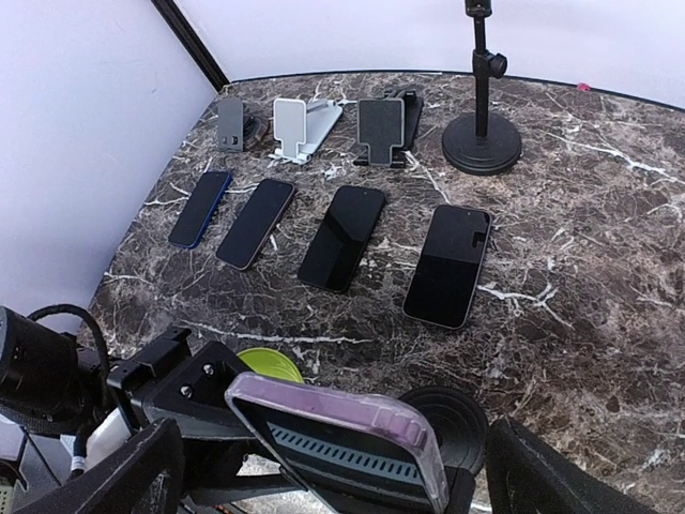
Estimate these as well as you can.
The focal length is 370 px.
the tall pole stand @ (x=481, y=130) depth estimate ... 434 millimetres
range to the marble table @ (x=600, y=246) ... 344 millimetres
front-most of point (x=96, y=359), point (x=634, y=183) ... point (x=96, y=359)
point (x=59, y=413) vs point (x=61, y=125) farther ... point (x=61, y=125)
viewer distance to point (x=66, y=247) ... 576 millimetres
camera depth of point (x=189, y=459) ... 180 millimetres
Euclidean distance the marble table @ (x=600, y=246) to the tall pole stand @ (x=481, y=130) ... 212 millimetres
